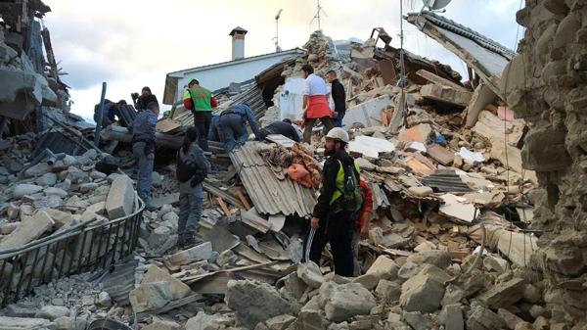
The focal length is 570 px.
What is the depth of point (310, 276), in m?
5.355
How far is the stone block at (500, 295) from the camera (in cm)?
412.5
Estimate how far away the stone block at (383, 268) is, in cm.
545.3
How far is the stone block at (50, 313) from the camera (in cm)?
588.7
